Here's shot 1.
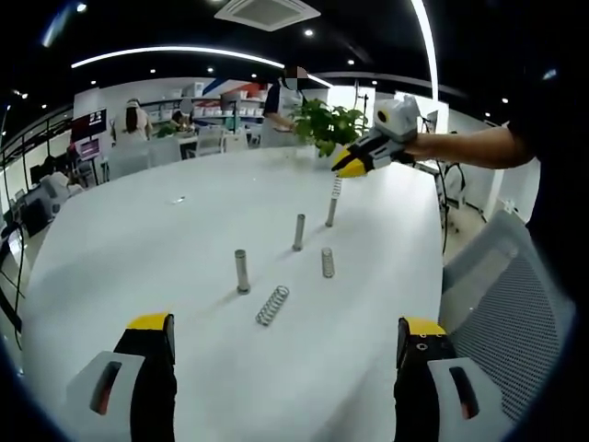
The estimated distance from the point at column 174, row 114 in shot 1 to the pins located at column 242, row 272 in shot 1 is 4970 millimetres.
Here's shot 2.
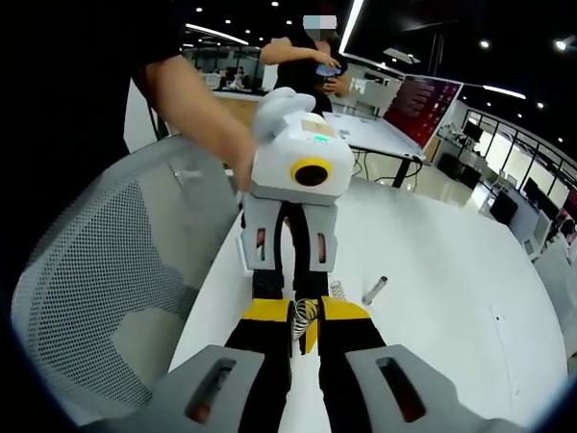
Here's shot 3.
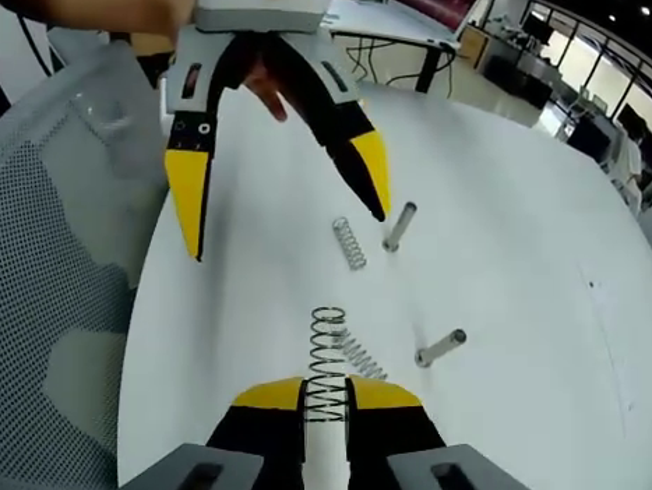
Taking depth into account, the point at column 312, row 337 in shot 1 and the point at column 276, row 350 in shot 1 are 39 millimetres apart.
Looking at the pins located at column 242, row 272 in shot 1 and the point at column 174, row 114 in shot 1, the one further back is the point at column 174, row 114 in shot 1.
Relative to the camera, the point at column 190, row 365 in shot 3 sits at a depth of 189 millimetres.
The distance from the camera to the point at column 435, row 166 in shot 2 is 3872 millimetres.
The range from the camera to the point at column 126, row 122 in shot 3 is 242 millimetres.
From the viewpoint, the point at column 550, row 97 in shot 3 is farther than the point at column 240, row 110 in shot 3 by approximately 2997 millimetres.
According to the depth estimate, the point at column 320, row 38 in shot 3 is 150 millimetres from the camera.
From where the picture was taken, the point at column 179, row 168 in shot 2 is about 259 millimetres away.
